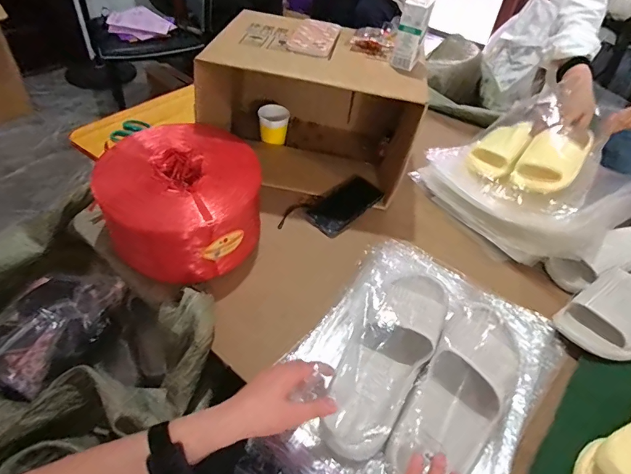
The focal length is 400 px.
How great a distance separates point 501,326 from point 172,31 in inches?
78.80

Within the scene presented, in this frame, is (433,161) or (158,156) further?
(433,161)

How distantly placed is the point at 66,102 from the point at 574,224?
259.9 centimetres

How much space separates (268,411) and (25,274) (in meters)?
0.609

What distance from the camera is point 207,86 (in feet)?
2.464

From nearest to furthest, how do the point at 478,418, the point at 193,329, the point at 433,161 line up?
1. the point at 478,418
2. the point at 193,329
3. the point at 433,161

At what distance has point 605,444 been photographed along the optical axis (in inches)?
18.78

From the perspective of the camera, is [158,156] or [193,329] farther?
[158,156]

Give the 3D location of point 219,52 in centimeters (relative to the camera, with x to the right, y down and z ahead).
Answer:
(-17.6, -33.6, 73.3)

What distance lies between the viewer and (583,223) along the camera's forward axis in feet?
2.394

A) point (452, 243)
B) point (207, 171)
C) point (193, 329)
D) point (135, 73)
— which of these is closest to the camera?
point (193, 329)

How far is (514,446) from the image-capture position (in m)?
0.517

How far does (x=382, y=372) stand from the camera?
524mm

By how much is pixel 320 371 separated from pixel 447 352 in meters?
0.171

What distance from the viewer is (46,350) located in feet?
1.989

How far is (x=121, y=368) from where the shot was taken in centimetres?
68.9

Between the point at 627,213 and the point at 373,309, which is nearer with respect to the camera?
the point at 373,309

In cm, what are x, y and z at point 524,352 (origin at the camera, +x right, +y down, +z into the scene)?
(31.4, 17.2, 60.3)

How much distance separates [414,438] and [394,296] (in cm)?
18.3

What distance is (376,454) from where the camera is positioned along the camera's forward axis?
1.631 feet

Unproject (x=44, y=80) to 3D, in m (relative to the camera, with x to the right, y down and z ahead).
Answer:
(-1.507, -0.869, 2.236)

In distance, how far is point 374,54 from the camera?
82.2 cm

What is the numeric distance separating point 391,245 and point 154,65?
2283 millimetres
